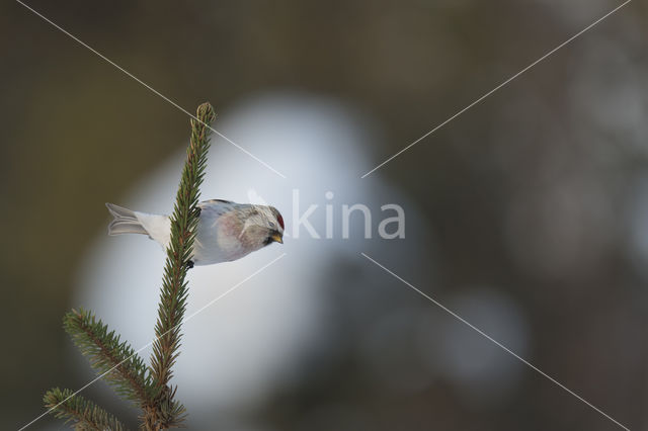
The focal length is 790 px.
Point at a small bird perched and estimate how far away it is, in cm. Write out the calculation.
Location: (211, 230)
Edges: (109, 226), (281, 232)
Size in the image = √((281 − 109)² + (232 − 226)²) = 172 px
Real size ≈ 12.5 cm
Distance from the camera = focal length × real size / size in the image = 790 × 12.5 / 172 = 57.4 cm
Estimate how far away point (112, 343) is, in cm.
51.3
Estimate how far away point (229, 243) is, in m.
0.561
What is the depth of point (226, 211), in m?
0.573
